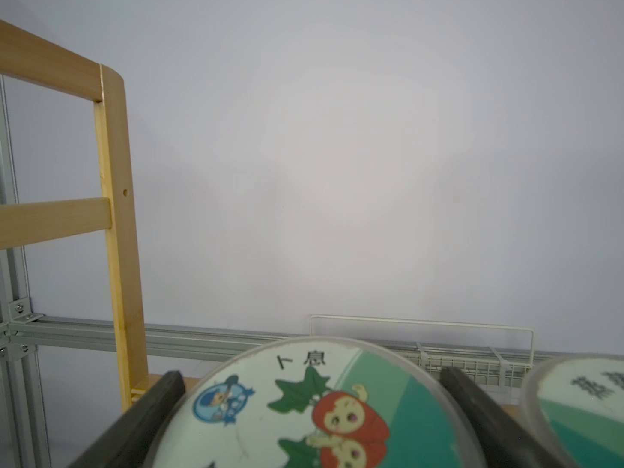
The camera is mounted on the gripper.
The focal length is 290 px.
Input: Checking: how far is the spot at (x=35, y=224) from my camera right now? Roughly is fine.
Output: approx. 15 cm
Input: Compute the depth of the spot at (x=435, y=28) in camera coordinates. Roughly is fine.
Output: approx. 32 cm
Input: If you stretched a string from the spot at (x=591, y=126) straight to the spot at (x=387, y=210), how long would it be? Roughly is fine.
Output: approx. 24 cm
